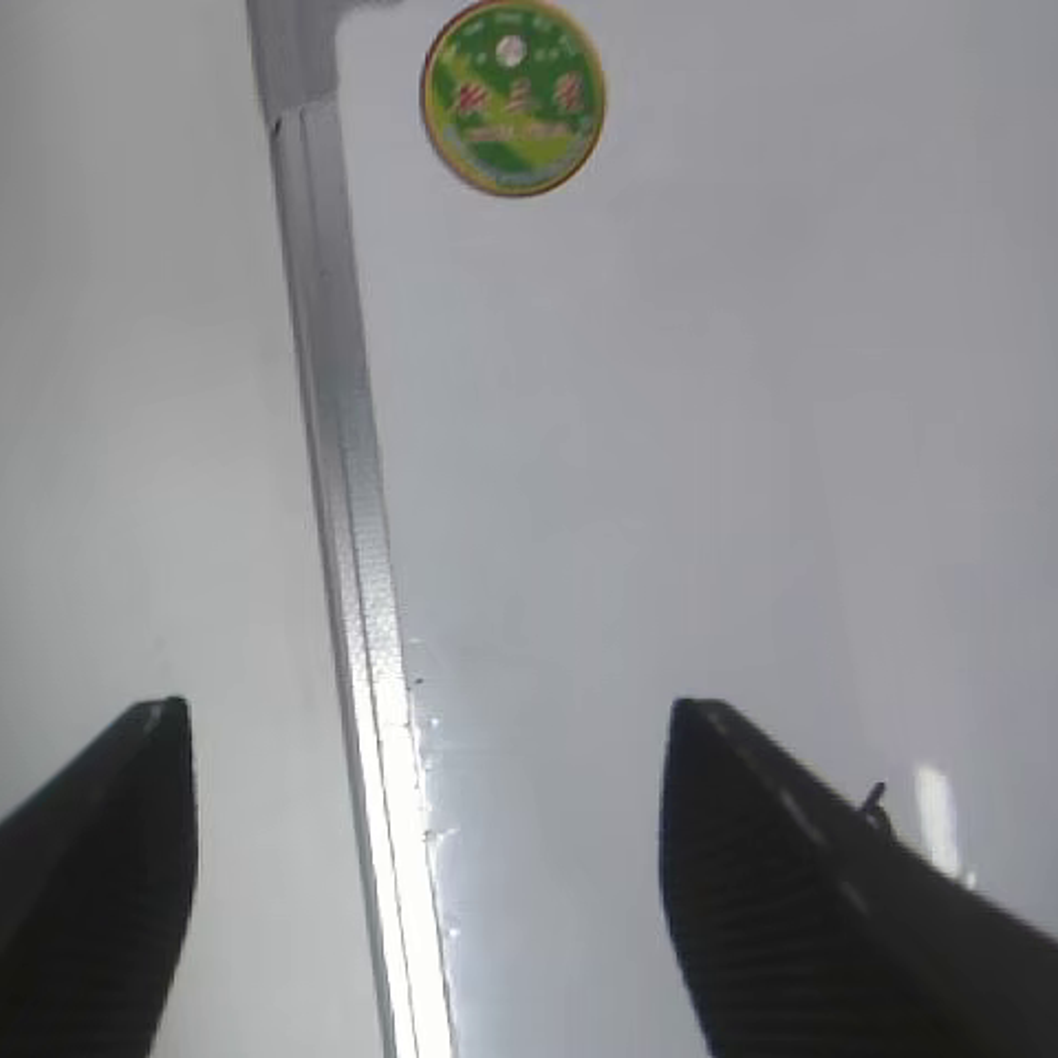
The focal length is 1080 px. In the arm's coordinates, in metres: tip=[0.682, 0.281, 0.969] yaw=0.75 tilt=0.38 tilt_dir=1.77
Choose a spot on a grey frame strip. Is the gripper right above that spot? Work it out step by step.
Grey frame strip: pixel (314, 122)
Going straight down, the gripper lands at: (262, 586)
Error right in the image: about 0.014 m
Error up in the image: about 0.131 m
Image right, in the arm's axes = (cos(yaw), sin(yaw)) = (cos(0.75), sin(0.75)) = (0.732, 0.682)
Image up, in the arm's axes = (-sin(yaw), cos(yaw)) = (-0.682, 0.732)
Move = error right * image right + error up * image up = 0.014 * (0.732, 0.682) + 0.131 * (-0.682, 0.732) = (-0.079, 0.105) m
Target = tip + move = (0.682, 0.281) + (-0.079, 0.105) = (0.603, 0.386) m
Length of the move = sqrt((-0.079)^2 + 0.105^2) = 0.131 m
Lined up (within 0.02 m)? 0.131 >= 0.02, so no
